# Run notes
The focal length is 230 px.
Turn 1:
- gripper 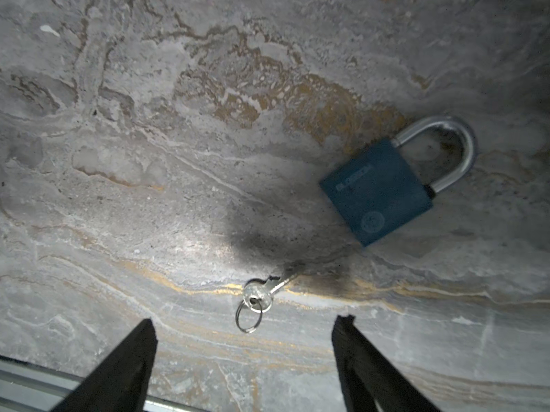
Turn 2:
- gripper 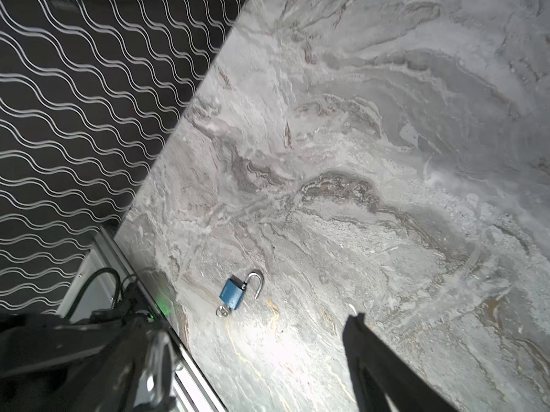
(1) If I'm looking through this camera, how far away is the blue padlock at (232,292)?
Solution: 39.2 cm.
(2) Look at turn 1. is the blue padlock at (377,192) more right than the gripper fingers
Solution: Yes.
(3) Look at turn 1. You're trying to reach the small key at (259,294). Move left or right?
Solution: Right.
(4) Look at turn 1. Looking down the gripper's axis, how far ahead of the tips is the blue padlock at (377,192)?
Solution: 3.3 cm.
